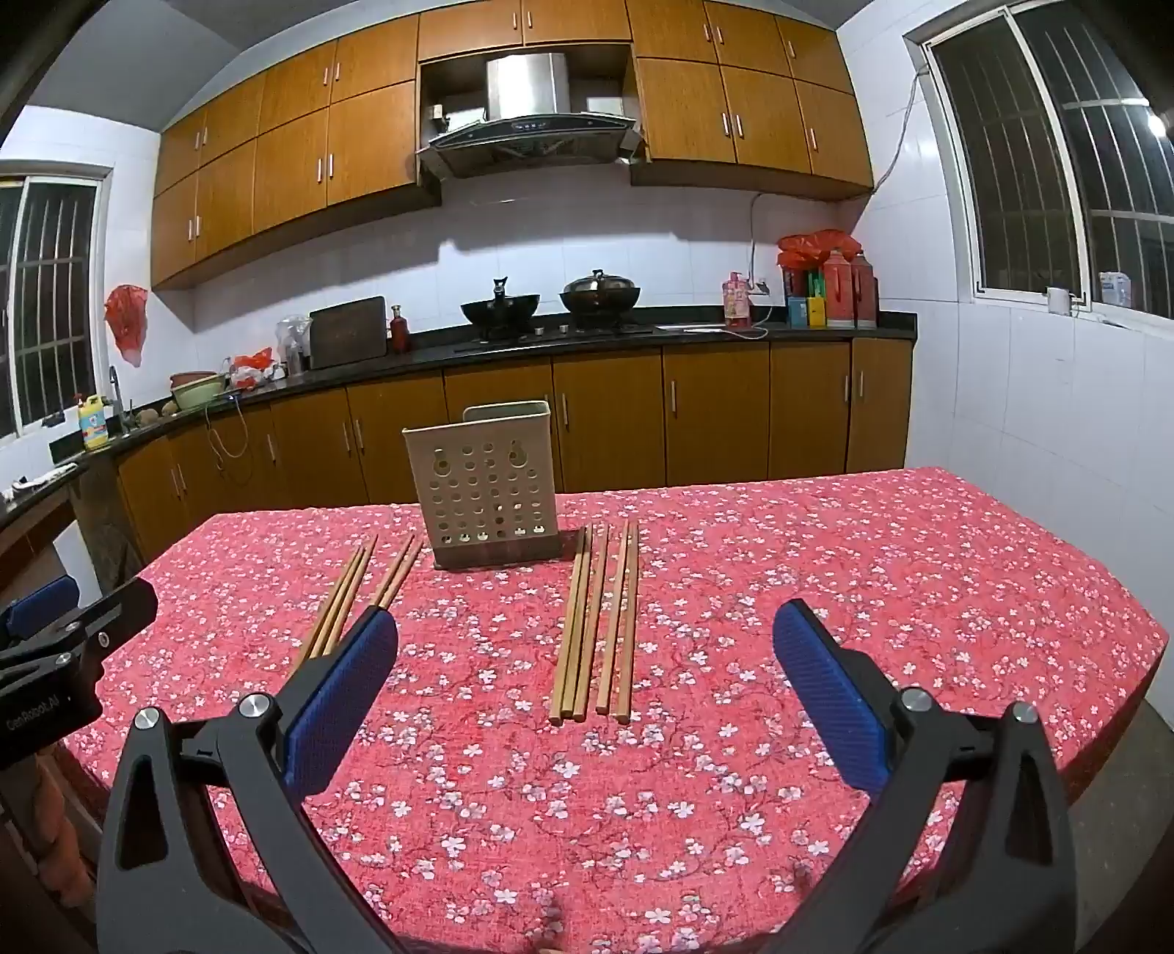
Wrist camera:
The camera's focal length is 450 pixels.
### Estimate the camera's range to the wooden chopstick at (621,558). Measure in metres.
0.418 metres

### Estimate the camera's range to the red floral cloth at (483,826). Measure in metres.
0.175 metres

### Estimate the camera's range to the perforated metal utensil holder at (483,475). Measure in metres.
0.401 metres

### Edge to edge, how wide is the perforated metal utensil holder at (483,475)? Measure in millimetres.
128 millimetres

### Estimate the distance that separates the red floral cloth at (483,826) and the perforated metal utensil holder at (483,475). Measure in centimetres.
29.1 centimetres

